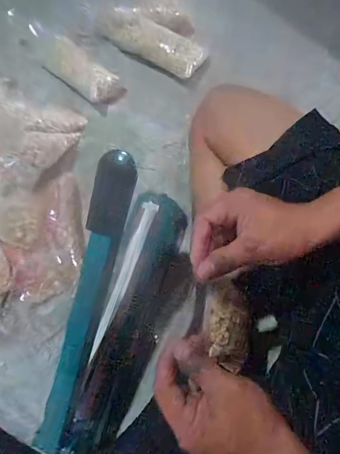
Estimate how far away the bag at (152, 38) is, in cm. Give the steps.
Edge pixels: (97, 15), (200, 66)
Real size ≈ 24.7 cm
Apparent size = √((200 - 97)² + (66 - 15)²) = 115 px
Focal length ≈ 340 px
Depth = focal length × real size / apparent size = 340 × 24.7 / 115 = 73.0 cm
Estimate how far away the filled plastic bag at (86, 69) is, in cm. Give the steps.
Edge pixels: (48, 46), (119, 99)
Real size ≈ 18.5 cm
Apparent size = √((119 - 48)² + (99 - 46)²) = 89 px
Depth = focal length × real size / apparent size = 340 × 18.5 / 89 = 70.7 cm
